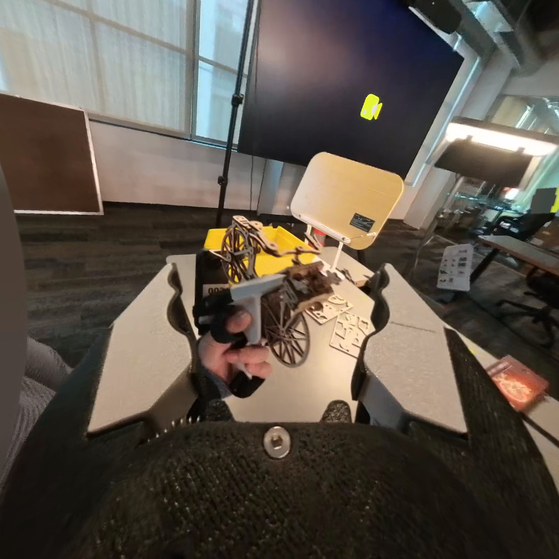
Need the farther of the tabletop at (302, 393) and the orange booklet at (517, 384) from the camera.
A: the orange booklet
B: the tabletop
A
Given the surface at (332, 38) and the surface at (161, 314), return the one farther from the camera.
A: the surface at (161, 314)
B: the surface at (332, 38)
B
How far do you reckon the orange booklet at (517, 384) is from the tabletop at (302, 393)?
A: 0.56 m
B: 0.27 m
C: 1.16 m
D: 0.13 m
A
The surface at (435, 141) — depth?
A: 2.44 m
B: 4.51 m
B
